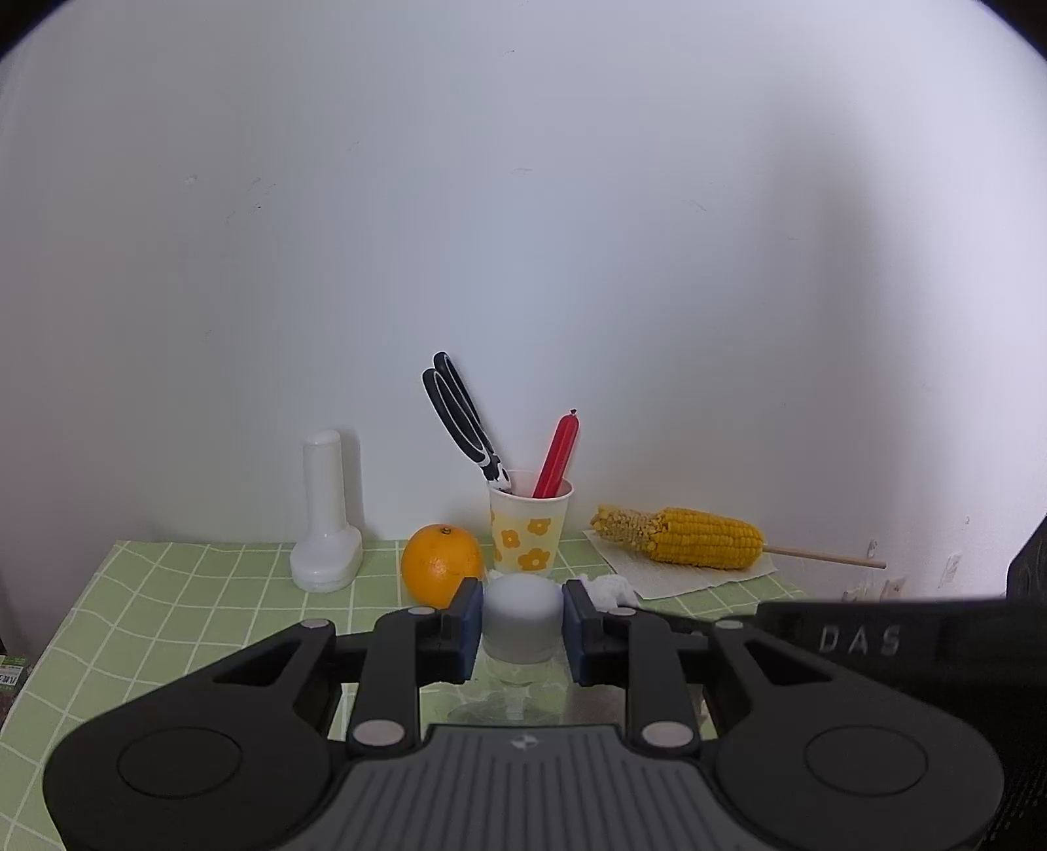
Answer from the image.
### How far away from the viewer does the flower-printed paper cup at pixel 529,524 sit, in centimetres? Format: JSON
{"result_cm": 45.1}

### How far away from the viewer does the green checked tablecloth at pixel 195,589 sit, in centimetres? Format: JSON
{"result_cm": 38.5}

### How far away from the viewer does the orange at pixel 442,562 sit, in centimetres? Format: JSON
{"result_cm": 38.9}

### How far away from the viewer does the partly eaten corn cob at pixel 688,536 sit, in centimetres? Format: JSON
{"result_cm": 47.9}

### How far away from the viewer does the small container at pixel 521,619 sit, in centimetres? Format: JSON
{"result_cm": 12.6}

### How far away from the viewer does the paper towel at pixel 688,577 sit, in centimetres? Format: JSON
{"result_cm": 48.7}

